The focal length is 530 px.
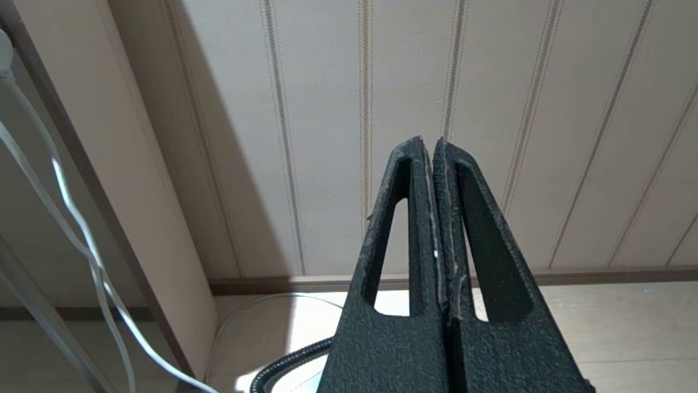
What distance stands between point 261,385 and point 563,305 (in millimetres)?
657

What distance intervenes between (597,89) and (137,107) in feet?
2.210

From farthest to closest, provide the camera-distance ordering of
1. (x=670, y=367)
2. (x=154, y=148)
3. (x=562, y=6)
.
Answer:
(x=670, y=367) > (x=154, y=148) > (x=562, y=6)

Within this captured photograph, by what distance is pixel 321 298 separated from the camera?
47.84 inches

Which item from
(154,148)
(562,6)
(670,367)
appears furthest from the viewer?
(670,367)

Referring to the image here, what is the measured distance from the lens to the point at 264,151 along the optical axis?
0.916 metres

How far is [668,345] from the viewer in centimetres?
105.3

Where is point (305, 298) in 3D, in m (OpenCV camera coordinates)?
(-0.097, 0.228, 1.221)

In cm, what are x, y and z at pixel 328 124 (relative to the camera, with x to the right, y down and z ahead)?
(-3.3, -11.7, 86.6)

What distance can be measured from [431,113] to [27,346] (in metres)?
1.054

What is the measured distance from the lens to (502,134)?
86.3 centimetres

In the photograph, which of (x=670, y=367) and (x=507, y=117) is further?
(x=670, y=367)

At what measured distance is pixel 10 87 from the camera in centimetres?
50.0

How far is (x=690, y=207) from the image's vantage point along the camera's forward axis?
968mm

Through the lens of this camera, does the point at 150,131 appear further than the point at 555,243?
No

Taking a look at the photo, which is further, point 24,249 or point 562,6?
point 24,249

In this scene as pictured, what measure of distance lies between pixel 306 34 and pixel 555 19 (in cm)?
34.3

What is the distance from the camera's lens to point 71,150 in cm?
61.6

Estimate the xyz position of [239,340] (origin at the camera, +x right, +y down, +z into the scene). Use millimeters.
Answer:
(-236, 310, 1188)

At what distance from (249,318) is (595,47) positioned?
2.916 ft

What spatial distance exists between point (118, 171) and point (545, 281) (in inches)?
35.21

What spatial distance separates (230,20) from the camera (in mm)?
736

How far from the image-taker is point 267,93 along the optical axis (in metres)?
0.824
